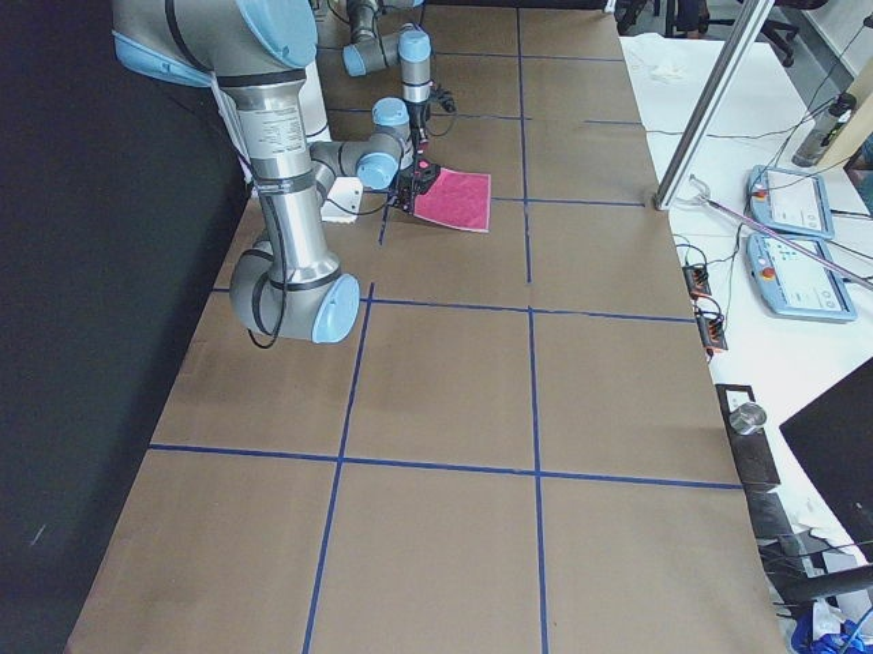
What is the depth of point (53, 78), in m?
0.80
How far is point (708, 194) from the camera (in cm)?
161.3
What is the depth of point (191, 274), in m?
1.36
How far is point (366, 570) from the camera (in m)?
0.91
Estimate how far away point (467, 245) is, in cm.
136.1
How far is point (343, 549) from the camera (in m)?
0.93
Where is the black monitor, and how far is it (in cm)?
(830, 439), 89.0 cm
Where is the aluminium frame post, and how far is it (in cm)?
(745, 21), 102.1 cm
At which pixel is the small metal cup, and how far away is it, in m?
(746, 418), 1.079 m
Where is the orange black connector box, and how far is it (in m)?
(696, 277), 1.378 m
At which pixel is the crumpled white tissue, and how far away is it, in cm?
(664, 72), 203.8 cm
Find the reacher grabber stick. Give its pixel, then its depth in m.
(704, 198), 1.594 m
